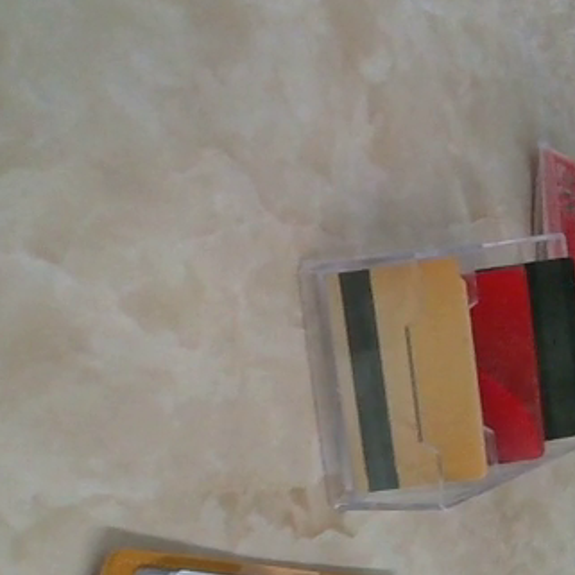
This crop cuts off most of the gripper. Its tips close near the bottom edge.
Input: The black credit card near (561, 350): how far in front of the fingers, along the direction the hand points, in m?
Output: 0.213 metres
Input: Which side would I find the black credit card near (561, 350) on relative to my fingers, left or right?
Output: right
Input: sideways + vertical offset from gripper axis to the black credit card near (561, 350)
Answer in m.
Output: 0.108 metres to the right / 0.090 metres down
